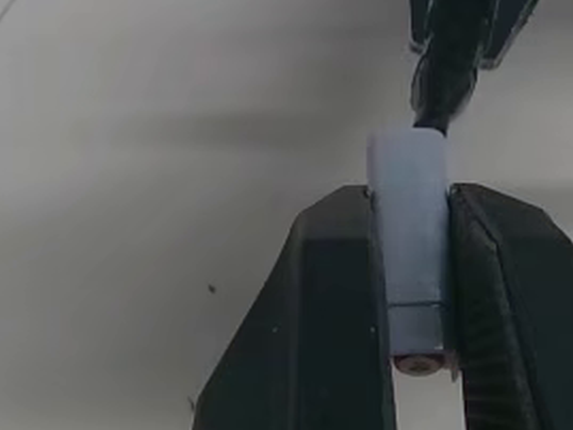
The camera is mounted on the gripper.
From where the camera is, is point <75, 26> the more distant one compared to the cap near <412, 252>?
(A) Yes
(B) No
A

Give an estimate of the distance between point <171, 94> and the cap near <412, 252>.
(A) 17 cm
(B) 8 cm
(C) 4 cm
A

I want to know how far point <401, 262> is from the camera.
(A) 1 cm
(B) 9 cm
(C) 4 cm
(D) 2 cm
B

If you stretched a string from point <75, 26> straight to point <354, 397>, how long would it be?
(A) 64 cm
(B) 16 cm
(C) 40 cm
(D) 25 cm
D

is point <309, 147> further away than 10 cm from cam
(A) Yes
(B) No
A

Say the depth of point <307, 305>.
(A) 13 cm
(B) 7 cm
B

